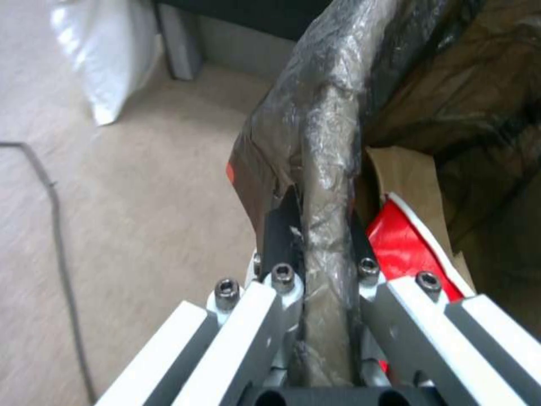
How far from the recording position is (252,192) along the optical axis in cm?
16.8

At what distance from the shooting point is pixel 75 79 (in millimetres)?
799

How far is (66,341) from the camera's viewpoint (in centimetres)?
46.6

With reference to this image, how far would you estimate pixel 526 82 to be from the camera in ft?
0.591

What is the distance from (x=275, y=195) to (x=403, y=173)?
0.442ft

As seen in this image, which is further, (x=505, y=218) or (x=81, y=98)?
(x=81, y=98)

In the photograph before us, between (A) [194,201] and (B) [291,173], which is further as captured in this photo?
(A) [194,201]

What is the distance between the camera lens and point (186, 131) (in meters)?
0.696

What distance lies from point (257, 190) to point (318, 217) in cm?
6.9

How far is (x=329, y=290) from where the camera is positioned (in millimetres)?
91

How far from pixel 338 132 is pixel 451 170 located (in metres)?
0.187

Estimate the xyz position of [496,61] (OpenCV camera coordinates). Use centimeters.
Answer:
(14.6, -6.9, 17.8)

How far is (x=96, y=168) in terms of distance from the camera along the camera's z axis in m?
0.641

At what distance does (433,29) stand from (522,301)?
0.177 meters

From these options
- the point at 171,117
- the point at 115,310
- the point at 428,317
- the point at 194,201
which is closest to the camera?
the point at 428,317

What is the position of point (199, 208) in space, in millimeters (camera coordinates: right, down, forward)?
(-152, 6, 590)

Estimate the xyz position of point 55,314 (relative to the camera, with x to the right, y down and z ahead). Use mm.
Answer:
(-383, 147, 487)

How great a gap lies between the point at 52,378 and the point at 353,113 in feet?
1.838

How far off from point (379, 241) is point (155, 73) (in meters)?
0.796

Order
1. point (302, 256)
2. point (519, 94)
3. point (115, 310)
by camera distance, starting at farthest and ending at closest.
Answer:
point (115, 310) → point (519, 94) → point (302, 256)

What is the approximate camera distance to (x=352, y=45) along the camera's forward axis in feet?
0.384

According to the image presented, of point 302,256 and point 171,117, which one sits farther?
point 171,117

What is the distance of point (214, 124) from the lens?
0.708 metres
